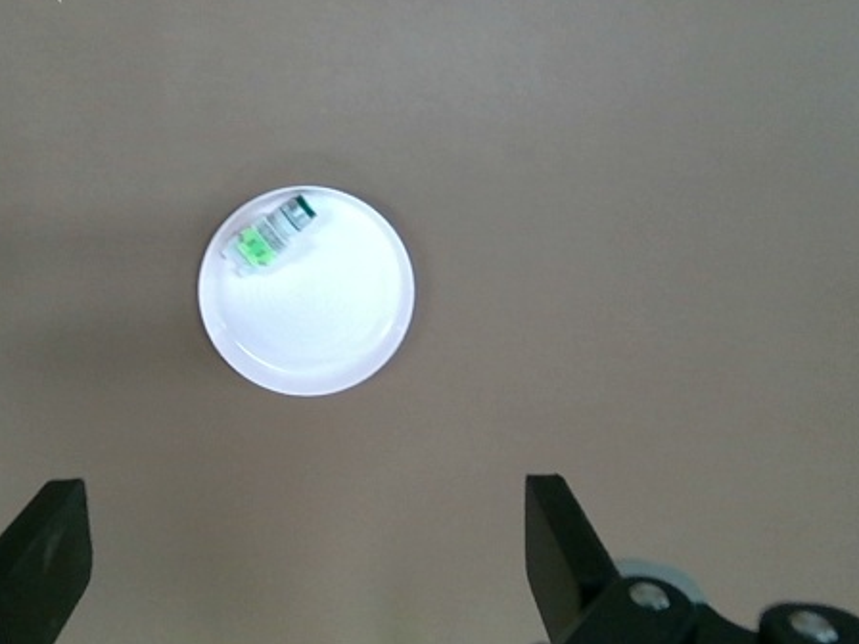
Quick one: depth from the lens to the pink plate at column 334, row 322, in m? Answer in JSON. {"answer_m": 0.660}
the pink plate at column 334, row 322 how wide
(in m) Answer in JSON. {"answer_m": 0.187}
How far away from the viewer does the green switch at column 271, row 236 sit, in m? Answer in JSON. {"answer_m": 0.620}
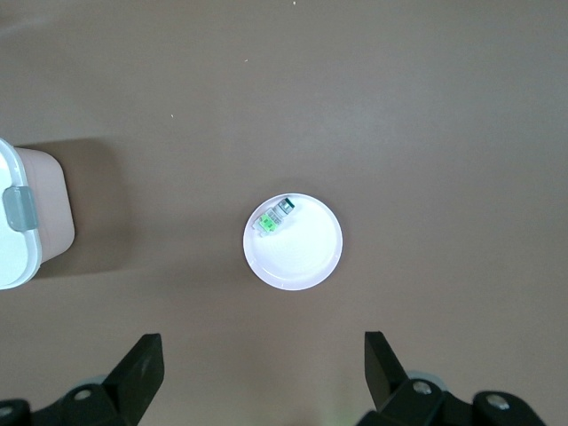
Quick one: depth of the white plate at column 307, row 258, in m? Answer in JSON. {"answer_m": 0.659}
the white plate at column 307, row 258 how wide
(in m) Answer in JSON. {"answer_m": 0.184}
